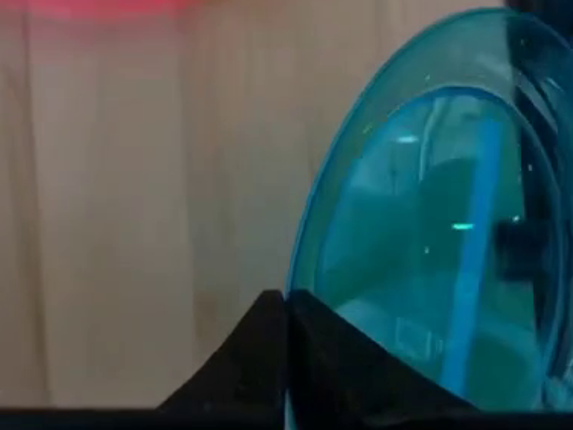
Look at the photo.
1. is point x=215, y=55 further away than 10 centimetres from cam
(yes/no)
Yes.
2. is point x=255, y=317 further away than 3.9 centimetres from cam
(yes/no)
Yes.
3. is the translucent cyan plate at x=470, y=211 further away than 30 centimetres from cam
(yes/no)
No.
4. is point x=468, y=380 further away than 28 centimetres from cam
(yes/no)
No.
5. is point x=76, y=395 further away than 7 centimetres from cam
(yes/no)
Yes.
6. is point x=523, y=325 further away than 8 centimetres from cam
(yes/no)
Yes.
